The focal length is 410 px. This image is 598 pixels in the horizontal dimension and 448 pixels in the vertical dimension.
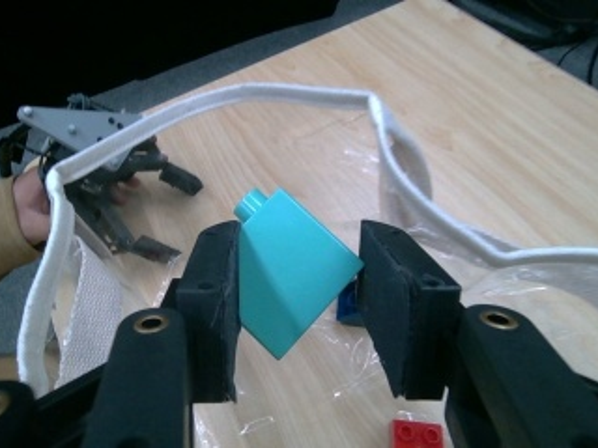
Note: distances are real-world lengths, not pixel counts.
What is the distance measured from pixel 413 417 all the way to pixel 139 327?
278 mm

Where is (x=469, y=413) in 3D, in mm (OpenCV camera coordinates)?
(29, 32, 71)

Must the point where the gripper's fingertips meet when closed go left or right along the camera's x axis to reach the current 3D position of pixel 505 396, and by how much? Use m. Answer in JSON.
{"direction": "right", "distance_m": 0.028}

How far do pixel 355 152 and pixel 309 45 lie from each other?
19.9cm

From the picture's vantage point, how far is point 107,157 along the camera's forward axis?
19.9 centimetres

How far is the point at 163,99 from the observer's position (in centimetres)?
142.6

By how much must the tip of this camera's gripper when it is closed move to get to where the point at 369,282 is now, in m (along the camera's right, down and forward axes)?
(0.017, 0.005, -0.015)

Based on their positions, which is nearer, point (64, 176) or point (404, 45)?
point (64, 176)

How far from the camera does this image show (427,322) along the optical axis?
7.6 centimetres

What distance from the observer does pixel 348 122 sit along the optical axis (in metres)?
0.458

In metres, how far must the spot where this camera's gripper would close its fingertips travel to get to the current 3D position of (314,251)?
0.014

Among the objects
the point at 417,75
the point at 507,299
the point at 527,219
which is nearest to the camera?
the point at 507,299

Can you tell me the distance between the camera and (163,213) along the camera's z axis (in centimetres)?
40.0

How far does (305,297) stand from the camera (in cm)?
9.8

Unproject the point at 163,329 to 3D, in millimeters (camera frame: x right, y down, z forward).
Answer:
(-22, 17, 65)

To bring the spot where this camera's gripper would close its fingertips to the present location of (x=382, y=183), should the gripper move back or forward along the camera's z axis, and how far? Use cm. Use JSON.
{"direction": "forward", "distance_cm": 8.4}

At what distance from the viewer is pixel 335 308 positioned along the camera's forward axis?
0.339 meters

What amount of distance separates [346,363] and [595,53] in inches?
65.87

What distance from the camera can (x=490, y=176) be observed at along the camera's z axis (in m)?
0.409

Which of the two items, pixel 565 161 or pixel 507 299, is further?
pixel 565 161

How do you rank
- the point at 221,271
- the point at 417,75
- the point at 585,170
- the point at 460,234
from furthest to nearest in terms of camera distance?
the point at 417,75 > the point at 585,170 > the point at 460,234 > the point at 221,271

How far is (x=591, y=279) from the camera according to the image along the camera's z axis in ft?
0.597

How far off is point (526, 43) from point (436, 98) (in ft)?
4.386

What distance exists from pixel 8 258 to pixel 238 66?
52.17 inches

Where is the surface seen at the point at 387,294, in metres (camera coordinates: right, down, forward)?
(0.018, 0.015, 0.086)

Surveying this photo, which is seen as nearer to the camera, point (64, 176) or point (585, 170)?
point (64, 176)

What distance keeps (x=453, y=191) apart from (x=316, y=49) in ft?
0.885
